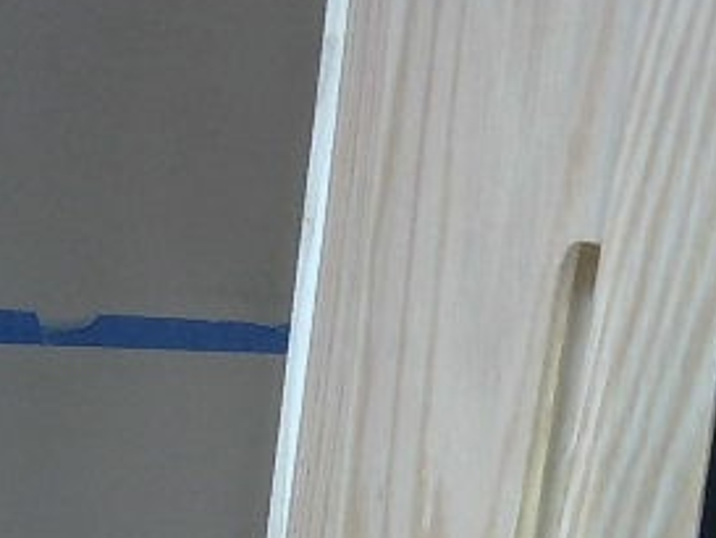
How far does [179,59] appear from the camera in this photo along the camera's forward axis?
1.170 ft

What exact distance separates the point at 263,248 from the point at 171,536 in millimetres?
94

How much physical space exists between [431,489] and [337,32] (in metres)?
0.144

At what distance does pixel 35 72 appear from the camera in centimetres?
34.2

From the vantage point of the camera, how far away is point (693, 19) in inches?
8.20

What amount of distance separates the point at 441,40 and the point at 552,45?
0.055 metres

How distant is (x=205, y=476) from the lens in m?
0.382

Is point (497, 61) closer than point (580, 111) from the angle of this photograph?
No

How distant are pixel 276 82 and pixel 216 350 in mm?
82

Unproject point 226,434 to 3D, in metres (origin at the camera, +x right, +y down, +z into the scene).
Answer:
(-0.041, 0.052, 0.383)

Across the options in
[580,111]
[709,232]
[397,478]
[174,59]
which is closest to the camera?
[709,232]

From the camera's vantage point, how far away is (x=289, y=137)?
374mm

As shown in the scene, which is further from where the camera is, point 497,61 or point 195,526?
point 195,526

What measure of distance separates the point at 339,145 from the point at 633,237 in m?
0.151

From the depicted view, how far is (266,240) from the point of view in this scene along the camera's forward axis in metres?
0.377

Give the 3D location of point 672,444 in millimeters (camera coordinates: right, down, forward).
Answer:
(53, 30, 203)

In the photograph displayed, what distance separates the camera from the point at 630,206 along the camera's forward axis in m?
0.219

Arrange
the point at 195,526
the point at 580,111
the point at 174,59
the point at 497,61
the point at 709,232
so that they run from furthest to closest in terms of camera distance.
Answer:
the point at 195,526
the point at 174,59
the point at 497,61
the point at 580,111
the point at 709,232

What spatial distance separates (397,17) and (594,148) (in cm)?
10.7

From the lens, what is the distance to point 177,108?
35.9cm

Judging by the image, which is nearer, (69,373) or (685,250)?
(685,250)

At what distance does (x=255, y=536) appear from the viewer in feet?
1.288

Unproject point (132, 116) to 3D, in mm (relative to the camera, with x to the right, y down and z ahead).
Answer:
(-64, -43, 354)
